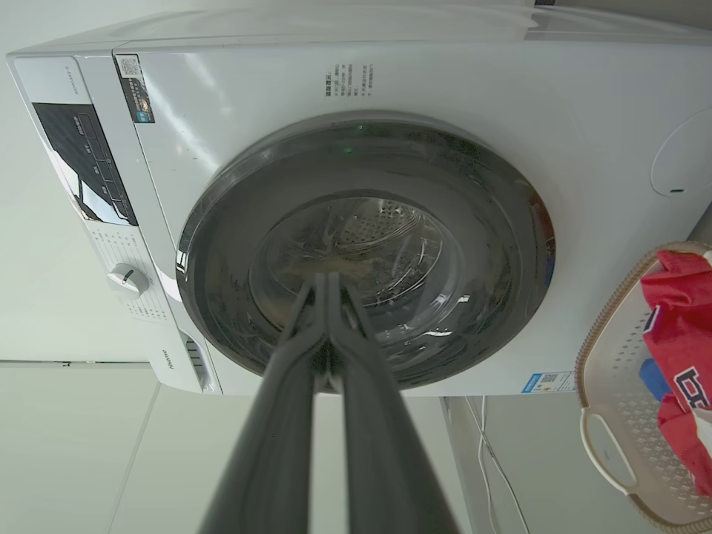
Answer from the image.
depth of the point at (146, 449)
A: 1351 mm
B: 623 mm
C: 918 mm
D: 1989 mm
A

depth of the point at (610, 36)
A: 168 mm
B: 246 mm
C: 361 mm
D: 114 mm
C

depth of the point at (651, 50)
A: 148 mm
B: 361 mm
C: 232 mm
B

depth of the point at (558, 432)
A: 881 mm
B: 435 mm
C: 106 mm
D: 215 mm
A

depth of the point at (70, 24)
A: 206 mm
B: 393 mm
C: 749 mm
C

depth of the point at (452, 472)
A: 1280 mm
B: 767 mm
A

